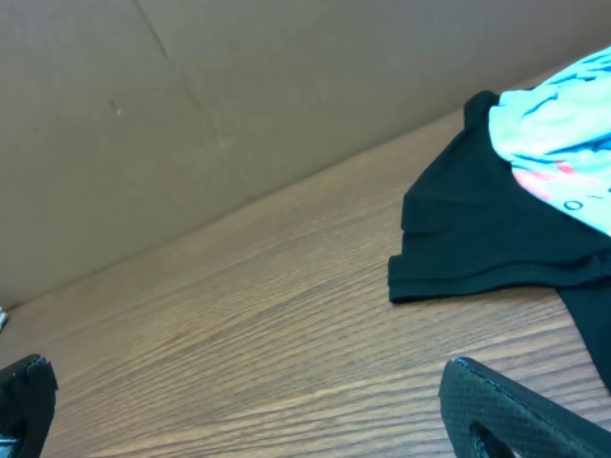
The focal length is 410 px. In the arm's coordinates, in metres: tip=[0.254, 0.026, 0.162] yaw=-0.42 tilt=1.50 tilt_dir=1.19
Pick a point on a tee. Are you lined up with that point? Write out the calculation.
Tee: pixel (582, 121)
Spot straight below the gripper: below the picture
Error right in the picture ~ 0.244 m
Error up in the picture ~ 0.289 m
Picture right, in the arm's axes = (cos(yaw), sin(yaw)) = (cos(-0.42), sin(-0.42)) = (0.913, -0.408)
Picture up, in the arm's axes = (-sin(yaw), cos(yaw)) = (0.408, 0.913)
Move = error right * picture right + error up * picture up = 0.244 * (0.913, -0.408) + 0.289 * (0.408, 0.913) = (0.341, 0.164) m
Target = tip + move = (0.254, 0.026) + (0.341, 0.164) = (0.595, 0.190) m
Length of the move = sqrt(0.341**2 + 0.164**2) = 0.378 m
Lined up (within 0.02 m)? 0.378 >= 0.02, so no
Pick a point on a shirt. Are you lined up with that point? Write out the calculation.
Shirt: pixel (480, 229)
Spot straight below the gripper: below the picture
Error right in the picture ~ 0.125 m
Error up in the picture ~ 0.230 m
Picture right, in the arm's axes = (cos(yaw), sin(yaw)) = (cos(-0.42), sin(-0.42)) = (0.913, -0.408)
Picture up, in the arm's axes = (-sin(yaw), cos(yaw)) = (0.408, 0.913)
Move = error right * picture right + error up * picture up = 0.125 * (0.913, -0.408) + 0.230 * (0.408, 0.913) = (0.208, 0.159) m
Target = tip + move = (0.254, 0.026) + (0.208, 0.159) = (0.462, 0.185) m
Length of the move = sqrt(0.208**2 + 0.159**2) = 0.262 m
Lined up (within 0.02 m)? 0.262 >= 0.02, so no
